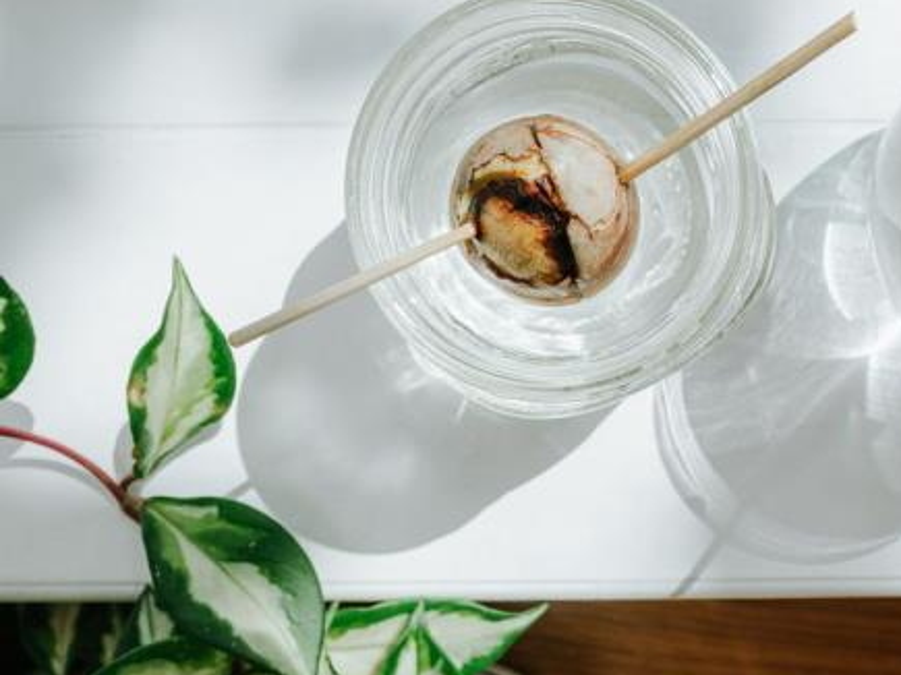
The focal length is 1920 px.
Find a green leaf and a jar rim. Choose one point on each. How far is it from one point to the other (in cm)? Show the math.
Green leaf: at (177, 379), depth: about 39.9 cm
Jar rim: at (736, 199), depth: about 40.5 cm
Difference in the image plane: about 12.2 cm
Depth difference = 40.5 - 39.9 = 0.6 cm
Distance = sqrt(difference in the image plane^2 + depth difference^2) = sqrt(12.2^2 + 0.6^2) = 12.2 cm
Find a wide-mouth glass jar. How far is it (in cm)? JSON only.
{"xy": [607, 98], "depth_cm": 43.0}
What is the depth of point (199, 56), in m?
0.437
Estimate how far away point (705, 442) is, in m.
0.440
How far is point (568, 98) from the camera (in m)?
0.432
